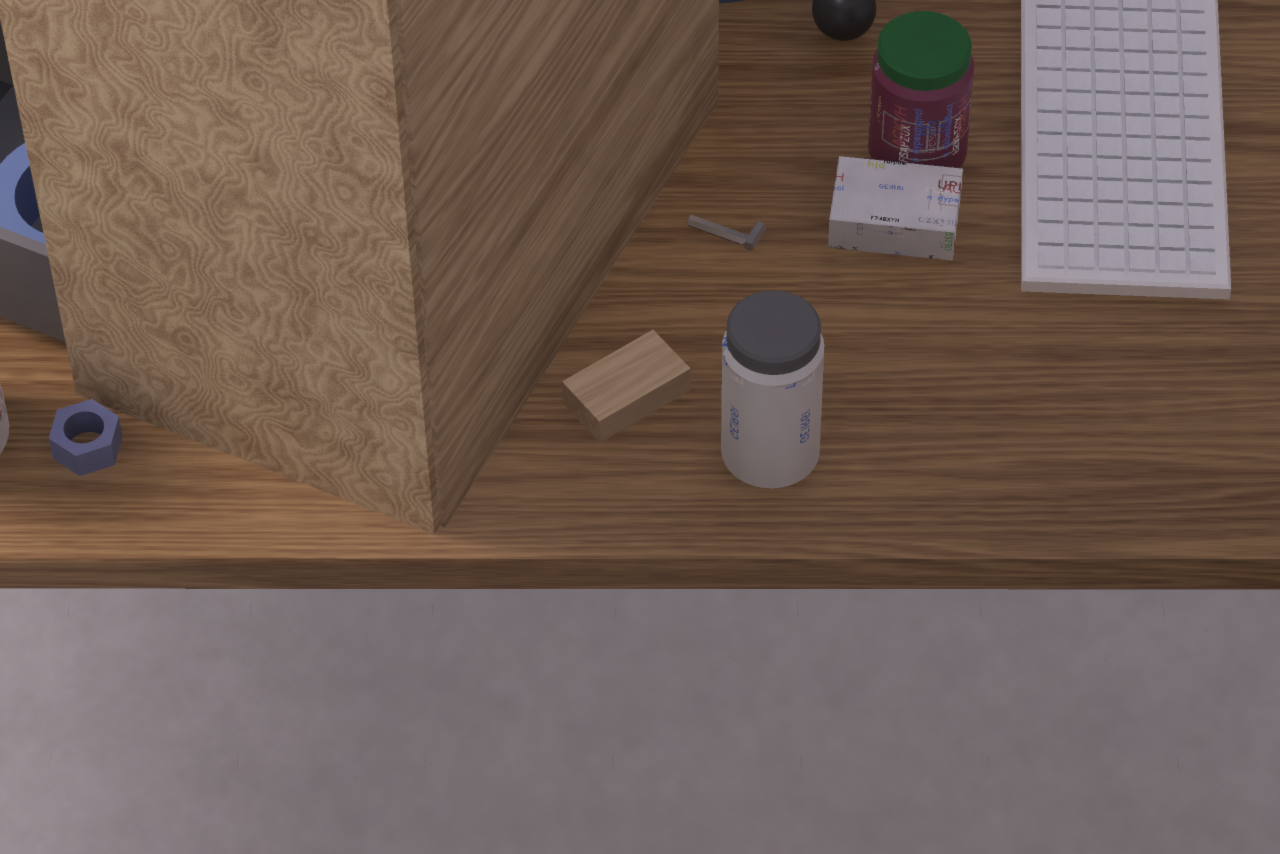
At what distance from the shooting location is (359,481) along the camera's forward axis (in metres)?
2.282

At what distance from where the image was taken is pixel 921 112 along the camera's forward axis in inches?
94.37

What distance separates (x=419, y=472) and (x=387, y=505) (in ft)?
0.172

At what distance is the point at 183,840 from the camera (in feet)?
10.731

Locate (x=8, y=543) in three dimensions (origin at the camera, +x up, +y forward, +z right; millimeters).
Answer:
(-70, 2287, -378)

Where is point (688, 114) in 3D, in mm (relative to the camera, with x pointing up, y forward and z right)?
(201, 2454, 31)

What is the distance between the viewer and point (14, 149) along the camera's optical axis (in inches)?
96.90

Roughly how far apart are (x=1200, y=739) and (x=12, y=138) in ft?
4.332

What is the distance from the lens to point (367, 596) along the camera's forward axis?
342.8 cm

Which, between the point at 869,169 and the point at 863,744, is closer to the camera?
the point at 869,169

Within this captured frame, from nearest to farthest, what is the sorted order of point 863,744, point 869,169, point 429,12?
point 429,12 → point 869,169 → point 863,744

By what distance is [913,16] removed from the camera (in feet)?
7.897

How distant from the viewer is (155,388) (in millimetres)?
2310

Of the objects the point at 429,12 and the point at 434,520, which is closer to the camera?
the point at 429,12

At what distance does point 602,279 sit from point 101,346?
0.322 metres

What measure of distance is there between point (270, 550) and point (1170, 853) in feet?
3.989

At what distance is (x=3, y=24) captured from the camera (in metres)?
2.101
